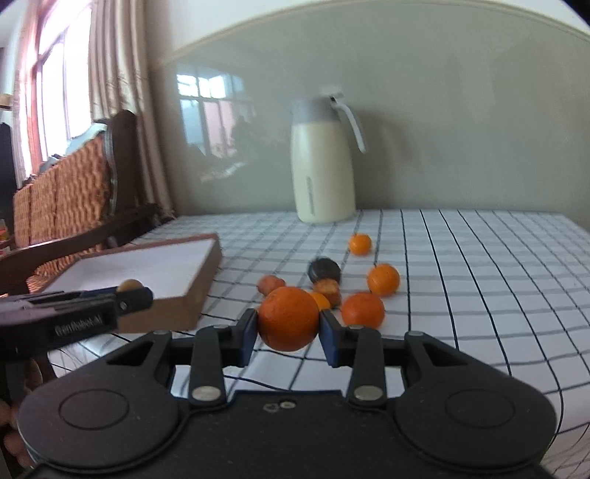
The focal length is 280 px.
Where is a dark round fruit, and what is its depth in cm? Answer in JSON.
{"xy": [322, 268], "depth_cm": 34.8}
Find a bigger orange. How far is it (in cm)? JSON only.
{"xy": [290, 313], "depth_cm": 12.1}
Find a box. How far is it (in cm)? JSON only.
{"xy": [179, 270], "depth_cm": 45.4}
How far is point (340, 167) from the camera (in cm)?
54.6
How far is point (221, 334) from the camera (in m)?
0.094
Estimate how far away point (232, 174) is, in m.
0.775
